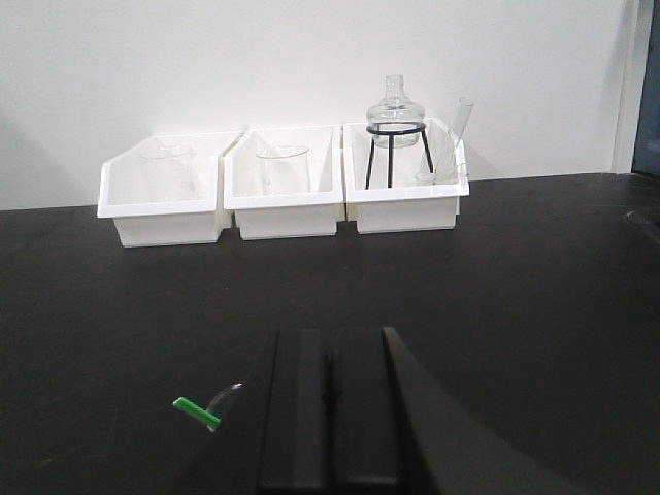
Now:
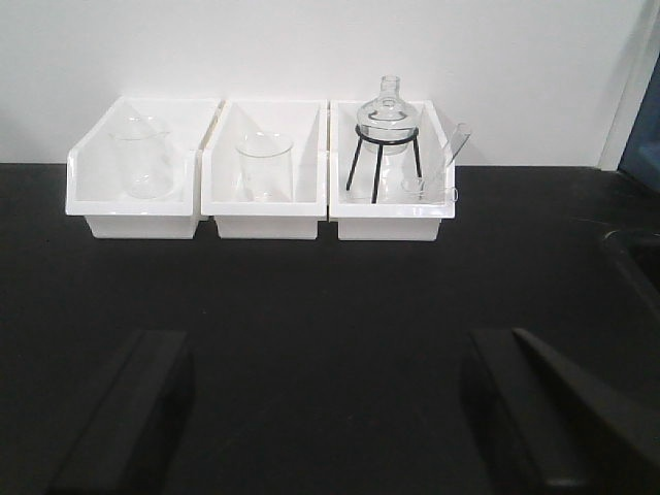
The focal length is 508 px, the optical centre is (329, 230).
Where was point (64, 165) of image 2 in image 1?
[98, 205]
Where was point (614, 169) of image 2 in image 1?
[628, 172]
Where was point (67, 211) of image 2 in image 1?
[98, 215]
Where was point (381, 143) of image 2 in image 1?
[391, 134]
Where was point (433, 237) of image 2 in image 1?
[452, 224]
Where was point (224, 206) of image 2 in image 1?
[245, 200]
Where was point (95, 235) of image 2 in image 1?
[124, 244]
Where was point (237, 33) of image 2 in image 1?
[256, 68]
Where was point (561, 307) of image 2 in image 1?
[590, 263]
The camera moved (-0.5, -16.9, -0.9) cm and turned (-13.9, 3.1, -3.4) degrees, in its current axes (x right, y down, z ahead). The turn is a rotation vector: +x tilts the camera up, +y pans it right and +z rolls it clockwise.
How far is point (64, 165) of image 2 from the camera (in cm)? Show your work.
Match in image 1: (98, 205)
Lens distortion: small
With the camera's turn undone = (98, 205) rotated by (13.9, -3.1, 3.4) degrees = (58, 59)
Parallax in y = 59 - 165 = -106 px
Pixels from centre = 59 - 230 = -171 px
Depth = (focal length * move down - pixels from centre * move ahead) / parallax = (508 * (-16.9) - (-171) * (-0.9)) / (-106) = (-8585.2 - 153.9) / (-106) = -8739.1 / (-106) = 82.4 cm
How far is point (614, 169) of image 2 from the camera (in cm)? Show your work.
Match in image 1: (628, 172)
Lens distortion: small
With the camera's turn undone = (628, 172) rotated by (13.9, -3.1, 3.4) degrees = (614, 63)
Parallax in y = 63 - 169 = -106 px
Pixels from centre = 63 - 230 = -167 px
Depth = (focal length * move down - pixels from centre * move ahead) / parallax = (508 * (-16.9) - (-167) * (-0.9)) / (-106) = (-8585.2 - 150.3) / (-106) = -8735.5 / (-106) = 82.4 cm
